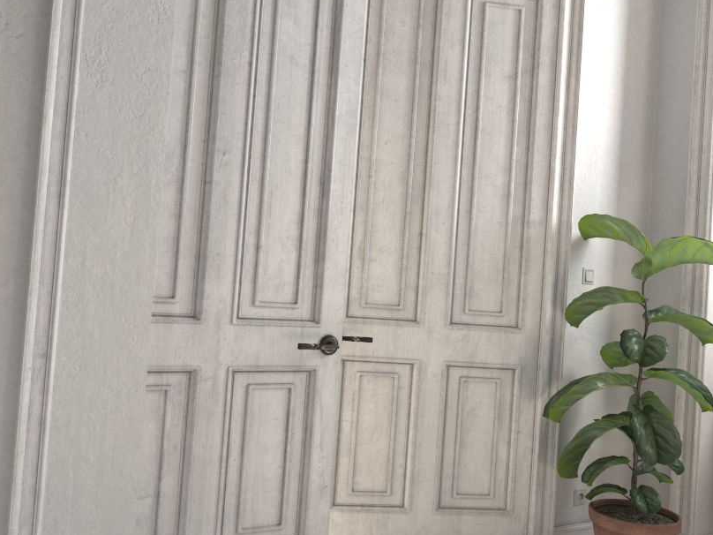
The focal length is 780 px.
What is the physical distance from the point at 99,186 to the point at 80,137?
0.56 ft

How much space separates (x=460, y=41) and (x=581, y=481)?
7.24ft

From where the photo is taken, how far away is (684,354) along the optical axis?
12.5 feet

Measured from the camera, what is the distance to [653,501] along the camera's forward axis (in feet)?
10.9

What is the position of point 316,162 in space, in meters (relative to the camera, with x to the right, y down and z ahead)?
(-0.16, -0.41, 3.09)

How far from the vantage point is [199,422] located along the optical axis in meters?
2.85

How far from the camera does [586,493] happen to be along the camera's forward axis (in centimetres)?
388

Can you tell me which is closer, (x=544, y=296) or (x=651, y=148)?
(x=544, y=296)

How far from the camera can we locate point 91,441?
8.63 feet

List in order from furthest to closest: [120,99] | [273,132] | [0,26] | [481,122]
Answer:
1. [481,122]
2. [273,132]
3. [120,99]
4. [0,26]

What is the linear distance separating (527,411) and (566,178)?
1120 mm

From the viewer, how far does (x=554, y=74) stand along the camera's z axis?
3.71m

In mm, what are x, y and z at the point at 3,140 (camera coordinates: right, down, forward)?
(-1112, -399, 2463)

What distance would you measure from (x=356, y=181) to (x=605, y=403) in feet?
5.52

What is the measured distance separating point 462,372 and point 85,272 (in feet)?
5.97

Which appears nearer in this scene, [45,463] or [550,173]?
[45,463]

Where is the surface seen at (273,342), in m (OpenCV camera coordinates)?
(-0.31, 0.28, 2.99)

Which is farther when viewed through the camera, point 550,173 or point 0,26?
point 550,173

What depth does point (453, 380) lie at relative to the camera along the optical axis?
3.66 meters

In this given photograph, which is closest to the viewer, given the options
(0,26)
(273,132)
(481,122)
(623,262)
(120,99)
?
(0,26)

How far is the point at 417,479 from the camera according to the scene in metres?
3.62

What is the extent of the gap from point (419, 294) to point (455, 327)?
23 centimetres

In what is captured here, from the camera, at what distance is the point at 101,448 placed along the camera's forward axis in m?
2.65
